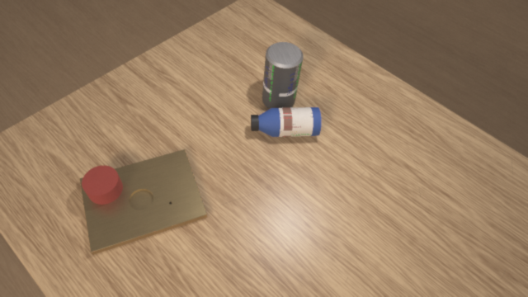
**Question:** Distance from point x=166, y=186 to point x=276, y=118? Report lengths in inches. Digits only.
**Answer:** 8.7

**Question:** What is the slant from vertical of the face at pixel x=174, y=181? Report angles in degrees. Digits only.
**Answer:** 90

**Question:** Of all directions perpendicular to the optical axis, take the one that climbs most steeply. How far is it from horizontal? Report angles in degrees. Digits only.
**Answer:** 35

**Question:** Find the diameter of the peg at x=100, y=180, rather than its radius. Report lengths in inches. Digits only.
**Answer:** 2.1

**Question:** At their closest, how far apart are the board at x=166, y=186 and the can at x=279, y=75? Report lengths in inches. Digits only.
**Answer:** 7.2

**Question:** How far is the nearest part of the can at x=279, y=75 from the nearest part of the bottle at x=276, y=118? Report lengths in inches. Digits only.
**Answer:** 0.7

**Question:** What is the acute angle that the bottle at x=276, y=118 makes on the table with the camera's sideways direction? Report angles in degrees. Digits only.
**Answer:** 4

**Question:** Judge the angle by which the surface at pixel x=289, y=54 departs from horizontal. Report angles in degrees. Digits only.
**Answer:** 0

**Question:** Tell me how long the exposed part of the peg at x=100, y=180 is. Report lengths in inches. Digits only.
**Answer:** 1.2

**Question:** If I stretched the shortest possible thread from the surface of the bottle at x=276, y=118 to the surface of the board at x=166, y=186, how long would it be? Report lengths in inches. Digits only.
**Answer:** 4.8

